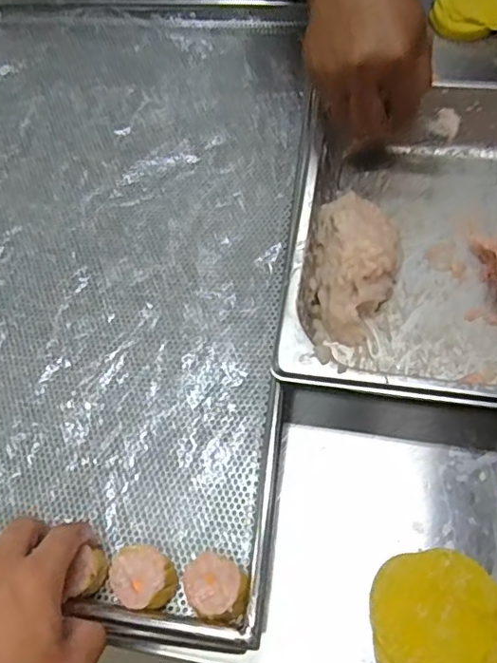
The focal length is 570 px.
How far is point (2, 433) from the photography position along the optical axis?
1.472 ft

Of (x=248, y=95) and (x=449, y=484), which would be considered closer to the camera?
(x=449, y=484)

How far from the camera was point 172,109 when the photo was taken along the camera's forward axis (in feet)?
1.936

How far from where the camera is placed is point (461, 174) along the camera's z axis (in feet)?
1.830

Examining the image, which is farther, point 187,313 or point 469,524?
point 187,313

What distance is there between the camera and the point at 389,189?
1.810 ft

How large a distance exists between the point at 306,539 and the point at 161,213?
316mm

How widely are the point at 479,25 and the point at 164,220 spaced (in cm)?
43.7

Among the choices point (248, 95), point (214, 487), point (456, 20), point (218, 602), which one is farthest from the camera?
point (456, 20)

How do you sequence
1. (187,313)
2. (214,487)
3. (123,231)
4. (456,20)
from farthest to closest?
(456,20)
(123,231)
(187,313)
(214,487)

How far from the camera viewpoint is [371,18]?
0.435 metres

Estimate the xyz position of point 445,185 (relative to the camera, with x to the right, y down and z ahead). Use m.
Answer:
(0.190, -0.140, 0.550)

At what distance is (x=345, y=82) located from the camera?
0.454m

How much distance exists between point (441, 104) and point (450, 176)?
0.066 metres

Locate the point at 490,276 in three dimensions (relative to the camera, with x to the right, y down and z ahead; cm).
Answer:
(21.3, -4.8, 50.0)

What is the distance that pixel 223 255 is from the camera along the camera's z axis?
50.0 cm

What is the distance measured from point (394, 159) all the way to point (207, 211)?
20.4 centimetres

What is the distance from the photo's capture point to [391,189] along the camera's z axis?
551mm

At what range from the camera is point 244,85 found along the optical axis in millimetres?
591

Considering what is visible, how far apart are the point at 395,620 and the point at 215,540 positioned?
5.19 inches

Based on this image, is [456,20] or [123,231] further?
[456,20]

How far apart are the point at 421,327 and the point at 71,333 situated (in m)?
0.297

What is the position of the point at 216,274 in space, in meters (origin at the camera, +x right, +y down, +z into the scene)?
(-0.027, -0.049, 0.493)
